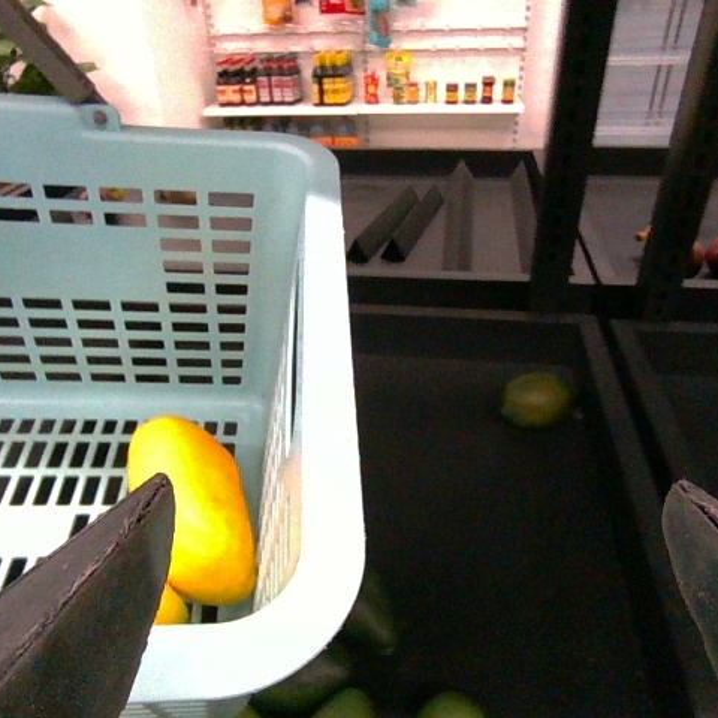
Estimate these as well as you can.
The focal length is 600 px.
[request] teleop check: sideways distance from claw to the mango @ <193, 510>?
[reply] left: 9.7 centimeters
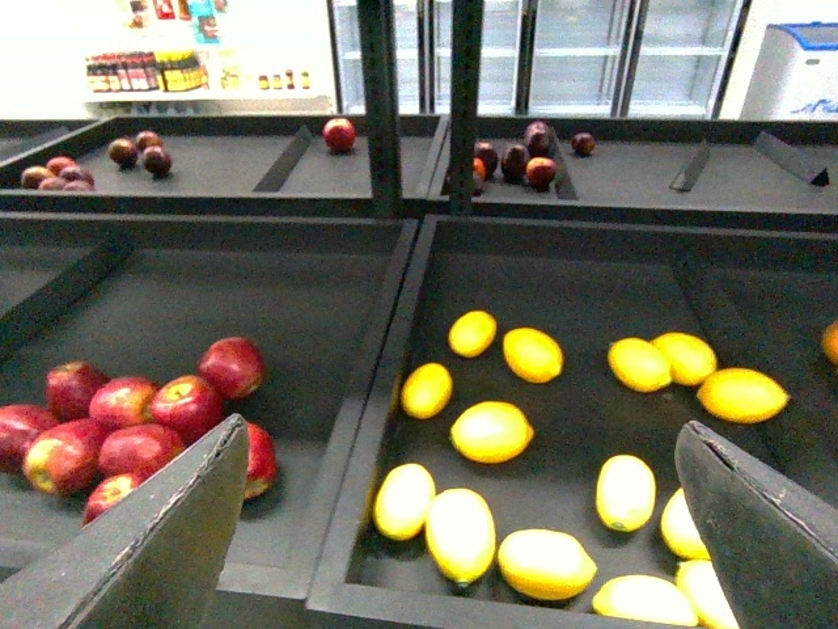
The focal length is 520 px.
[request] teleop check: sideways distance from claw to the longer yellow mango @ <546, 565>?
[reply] right: 10.1 centimeters
